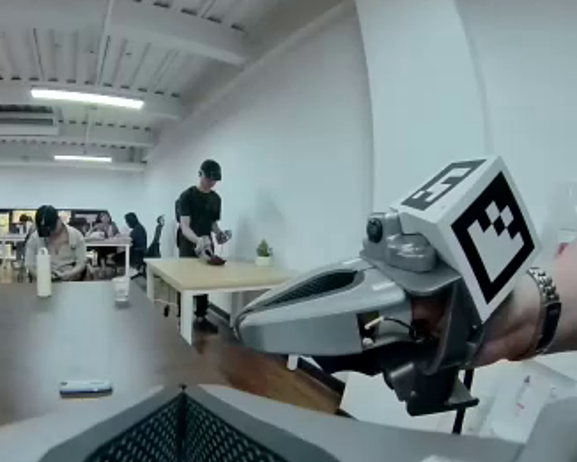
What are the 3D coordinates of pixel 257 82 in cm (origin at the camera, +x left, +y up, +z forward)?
(20.7, 136.6, 236.1)

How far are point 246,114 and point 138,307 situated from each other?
2.180 meters

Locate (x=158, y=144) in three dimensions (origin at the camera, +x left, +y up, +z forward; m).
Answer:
(2.302, 1.699, 4.493)

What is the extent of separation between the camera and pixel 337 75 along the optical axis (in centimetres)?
174.4

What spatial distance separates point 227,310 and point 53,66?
11.527 feet

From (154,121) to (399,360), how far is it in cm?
504.9

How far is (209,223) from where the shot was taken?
2.410 metres

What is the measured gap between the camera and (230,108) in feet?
8.849

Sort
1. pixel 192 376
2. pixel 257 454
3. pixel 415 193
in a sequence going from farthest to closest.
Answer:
pixel 192 376 > pixel 415 193 > pixel 257 454

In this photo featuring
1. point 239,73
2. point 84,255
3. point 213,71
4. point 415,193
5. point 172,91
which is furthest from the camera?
point 172,91

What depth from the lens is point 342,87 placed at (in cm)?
172.2

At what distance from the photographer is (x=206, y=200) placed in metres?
2.357

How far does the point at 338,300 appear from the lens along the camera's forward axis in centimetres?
14.7

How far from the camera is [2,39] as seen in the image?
4.346 ft

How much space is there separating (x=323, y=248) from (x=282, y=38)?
63.70 inches

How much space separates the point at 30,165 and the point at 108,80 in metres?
2.894

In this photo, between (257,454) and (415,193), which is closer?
(257,454)

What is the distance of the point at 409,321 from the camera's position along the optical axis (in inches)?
5.75

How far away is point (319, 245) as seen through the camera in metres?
1.889

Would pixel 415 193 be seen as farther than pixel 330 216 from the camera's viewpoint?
No

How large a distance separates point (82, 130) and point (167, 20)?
3.302 metres

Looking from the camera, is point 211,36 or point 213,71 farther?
point 213,71

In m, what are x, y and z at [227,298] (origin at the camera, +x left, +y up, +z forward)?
(0.617, -0.713, 2.731)
